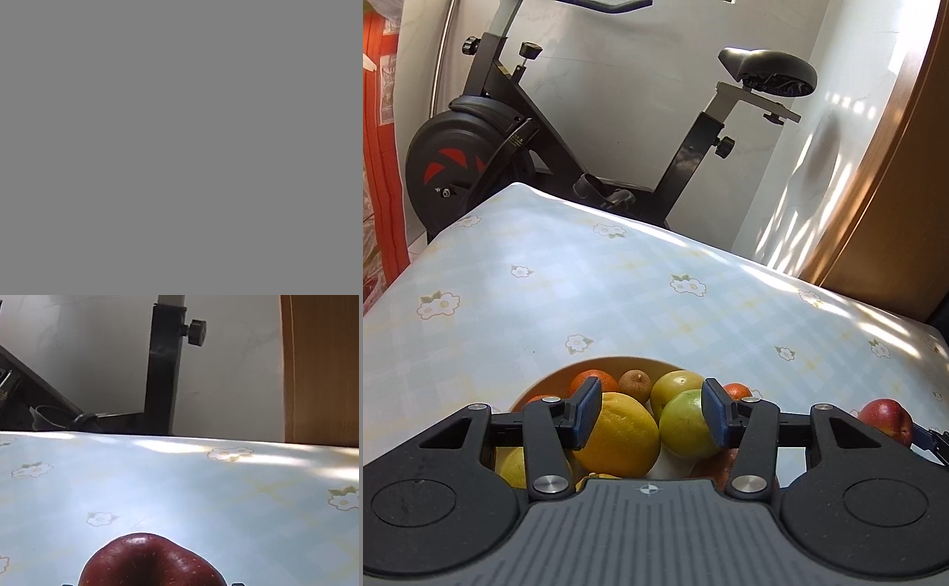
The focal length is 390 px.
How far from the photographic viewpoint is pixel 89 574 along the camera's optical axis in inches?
4.97

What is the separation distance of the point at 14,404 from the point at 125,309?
41.2cm

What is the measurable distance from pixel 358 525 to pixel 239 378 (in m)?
0.851

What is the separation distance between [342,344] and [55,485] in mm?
324

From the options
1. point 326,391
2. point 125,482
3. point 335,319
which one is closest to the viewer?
point 125,482

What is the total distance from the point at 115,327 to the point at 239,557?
3.265 ft

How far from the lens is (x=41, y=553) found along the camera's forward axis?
24.8 centimetres

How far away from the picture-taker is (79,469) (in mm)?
379

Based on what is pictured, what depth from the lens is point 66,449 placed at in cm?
43.5

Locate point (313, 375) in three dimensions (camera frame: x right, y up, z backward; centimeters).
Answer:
(14.5, 7.4, -40.6)

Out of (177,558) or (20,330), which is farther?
(20,330)

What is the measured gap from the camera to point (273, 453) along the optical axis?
1.222 feet

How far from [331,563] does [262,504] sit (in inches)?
3.15

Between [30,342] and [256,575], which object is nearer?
[256,575]

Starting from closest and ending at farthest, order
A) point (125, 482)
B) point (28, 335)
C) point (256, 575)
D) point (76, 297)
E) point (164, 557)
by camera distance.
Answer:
point (164, 557) < point (256, 575) < point (125, 482) < point (76, 297) < point (28, 335)

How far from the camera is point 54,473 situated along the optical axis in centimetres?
37.3

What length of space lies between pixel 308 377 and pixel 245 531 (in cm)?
22.6

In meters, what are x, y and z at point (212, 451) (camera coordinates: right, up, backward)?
(0.032, -0.011, -0.387)

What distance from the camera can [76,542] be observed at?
0.258 metres

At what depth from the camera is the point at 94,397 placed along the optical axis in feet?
3.983

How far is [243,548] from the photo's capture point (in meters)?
0.237

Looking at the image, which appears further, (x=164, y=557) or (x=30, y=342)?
(x=30, y=342)

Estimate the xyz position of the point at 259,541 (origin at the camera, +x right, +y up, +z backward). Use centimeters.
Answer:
(5.2, -6.4, -24.2)
